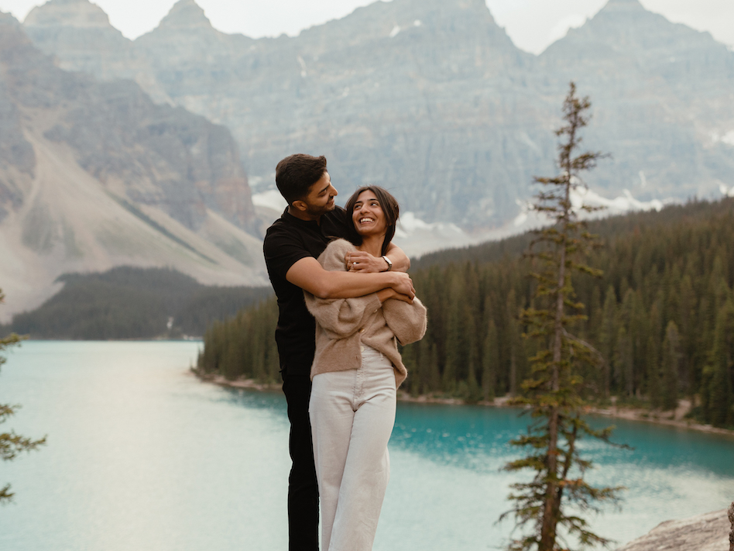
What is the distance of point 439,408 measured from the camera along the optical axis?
77819mm

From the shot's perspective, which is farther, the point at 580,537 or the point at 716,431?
the point at 716,431

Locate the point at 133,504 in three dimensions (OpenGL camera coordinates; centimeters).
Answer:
(-1275, -1249, -3824)

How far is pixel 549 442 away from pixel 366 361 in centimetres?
1680

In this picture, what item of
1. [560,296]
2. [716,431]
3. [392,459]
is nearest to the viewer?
[560,296]

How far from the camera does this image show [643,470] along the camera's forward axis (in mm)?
46073

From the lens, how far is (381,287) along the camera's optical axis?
15.4ft

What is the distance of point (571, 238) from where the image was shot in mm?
20353

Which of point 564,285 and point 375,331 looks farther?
point 564,285

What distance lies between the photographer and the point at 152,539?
32152 millimetres

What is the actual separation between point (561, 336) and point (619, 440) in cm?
4202

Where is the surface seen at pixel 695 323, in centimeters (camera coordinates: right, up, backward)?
(3581, -529, -7786)

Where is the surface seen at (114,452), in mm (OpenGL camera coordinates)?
(-18525, -13008, -51446)

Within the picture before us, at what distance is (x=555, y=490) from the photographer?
19.9 m

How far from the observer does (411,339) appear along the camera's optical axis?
196 inches

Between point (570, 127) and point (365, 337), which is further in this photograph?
point (570, 127)

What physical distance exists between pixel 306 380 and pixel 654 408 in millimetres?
75278

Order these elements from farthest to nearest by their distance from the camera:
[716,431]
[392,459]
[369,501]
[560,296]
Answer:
[716,431], [392,459], [560,296], [369,501]

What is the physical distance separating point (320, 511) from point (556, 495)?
54.4 feet

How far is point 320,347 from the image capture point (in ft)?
15.9

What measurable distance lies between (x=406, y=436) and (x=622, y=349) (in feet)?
106

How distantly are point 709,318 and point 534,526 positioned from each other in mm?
64101

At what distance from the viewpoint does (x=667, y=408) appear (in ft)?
237
